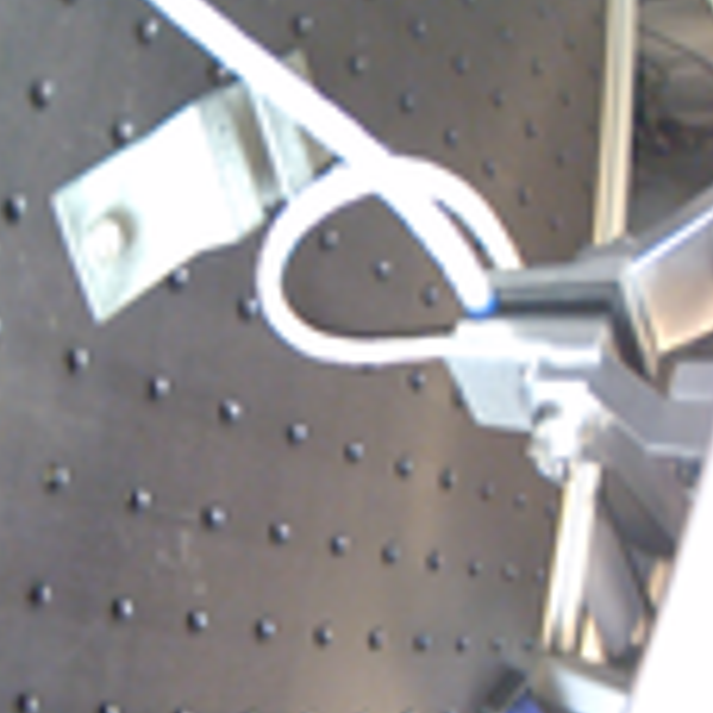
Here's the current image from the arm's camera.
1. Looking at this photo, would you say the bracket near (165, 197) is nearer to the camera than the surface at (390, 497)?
yes
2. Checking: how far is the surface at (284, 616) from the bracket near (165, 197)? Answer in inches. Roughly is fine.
4 in
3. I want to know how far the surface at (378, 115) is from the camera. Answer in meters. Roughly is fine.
0.23 m
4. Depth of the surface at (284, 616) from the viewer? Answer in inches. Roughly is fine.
8 in
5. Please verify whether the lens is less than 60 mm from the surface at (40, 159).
no
